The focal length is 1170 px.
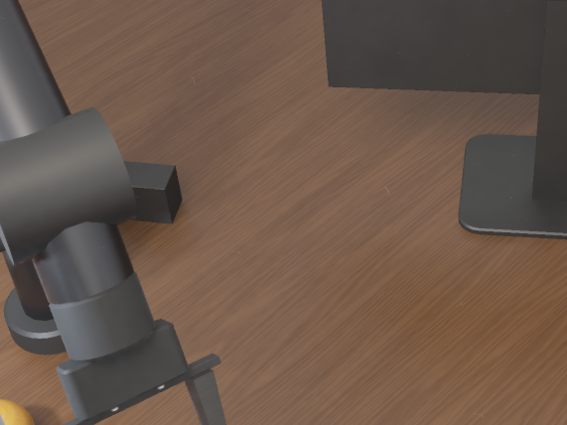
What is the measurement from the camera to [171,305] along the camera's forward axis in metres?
1.296

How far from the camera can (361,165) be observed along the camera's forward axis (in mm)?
1436

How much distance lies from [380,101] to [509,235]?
0.962 feet

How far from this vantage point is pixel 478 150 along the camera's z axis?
1421mm

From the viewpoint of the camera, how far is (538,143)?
129.3 centimetres

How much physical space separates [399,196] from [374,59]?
18.6 centimetres

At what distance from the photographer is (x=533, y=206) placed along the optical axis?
1.343 m

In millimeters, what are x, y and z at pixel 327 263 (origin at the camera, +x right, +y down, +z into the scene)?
(49, 58, 1320)

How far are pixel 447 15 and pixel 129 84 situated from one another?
20.95 inches

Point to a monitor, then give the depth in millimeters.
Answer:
[532, 57], 1247 millimeters

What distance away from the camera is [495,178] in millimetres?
1383

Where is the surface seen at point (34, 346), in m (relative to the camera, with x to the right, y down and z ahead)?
(-0.265, 0.142, 1.247)

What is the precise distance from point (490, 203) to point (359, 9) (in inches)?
11.02

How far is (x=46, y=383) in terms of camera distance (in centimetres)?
123.1

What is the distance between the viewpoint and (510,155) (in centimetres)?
140.9

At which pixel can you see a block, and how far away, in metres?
(155, 191), 1.356 metres
